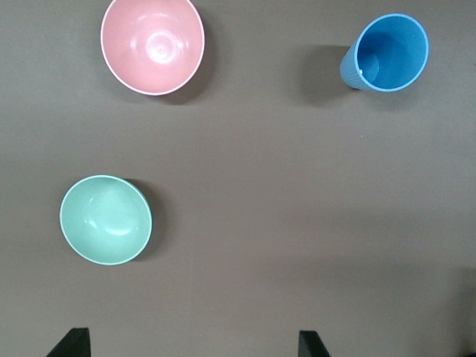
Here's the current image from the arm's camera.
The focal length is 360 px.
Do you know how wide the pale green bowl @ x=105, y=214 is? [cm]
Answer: 13.5 cm
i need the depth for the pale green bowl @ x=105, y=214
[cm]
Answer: 56.0 cm
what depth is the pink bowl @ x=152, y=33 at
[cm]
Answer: 49.2 cm
